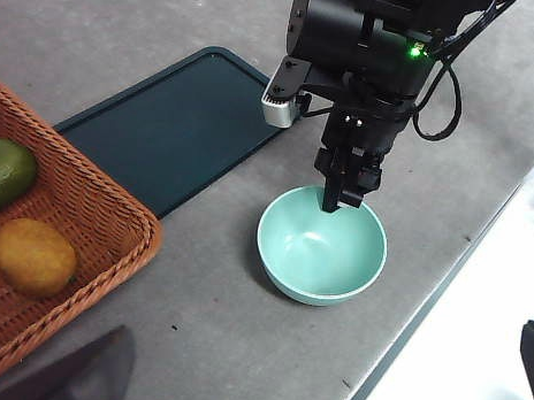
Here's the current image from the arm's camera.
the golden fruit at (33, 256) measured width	7.0cm.
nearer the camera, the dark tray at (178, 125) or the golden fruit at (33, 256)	The golden fruit.
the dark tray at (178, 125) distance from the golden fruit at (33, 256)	23.6cm.
